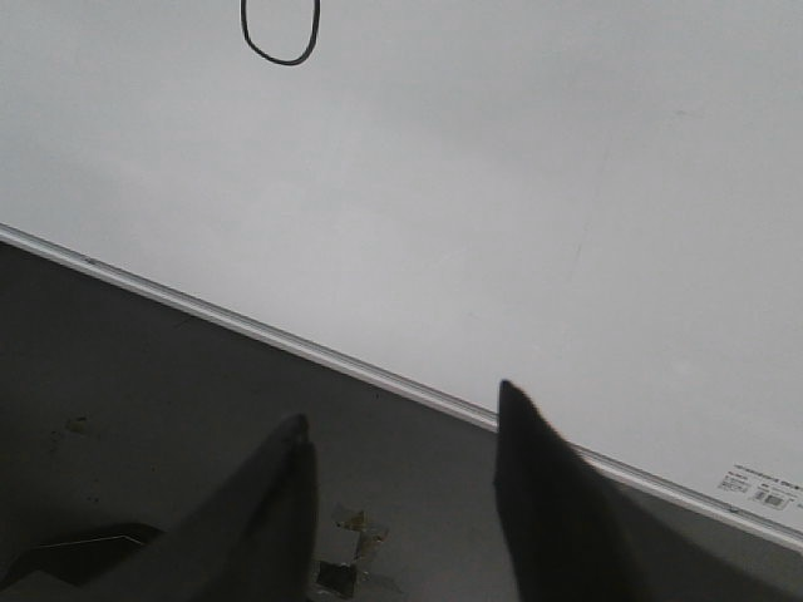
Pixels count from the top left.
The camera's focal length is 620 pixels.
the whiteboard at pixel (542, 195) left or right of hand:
right
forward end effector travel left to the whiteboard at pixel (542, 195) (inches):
10.4
